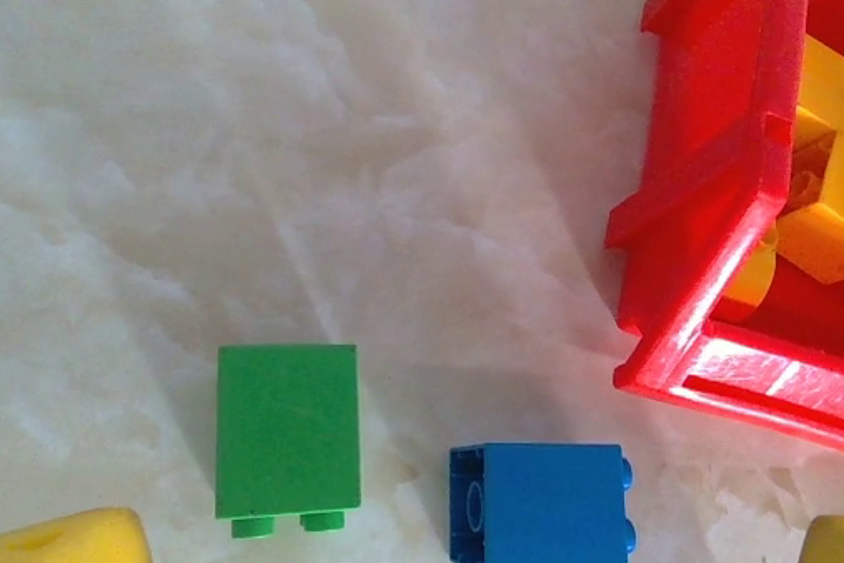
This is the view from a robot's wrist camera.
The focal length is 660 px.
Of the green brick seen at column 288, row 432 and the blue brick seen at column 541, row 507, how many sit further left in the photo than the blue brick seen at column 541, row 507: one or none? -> One
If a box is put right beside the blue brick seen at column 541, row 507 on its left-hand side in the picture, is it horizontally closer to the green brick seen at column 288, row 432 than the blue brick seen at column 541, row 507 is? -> Yes
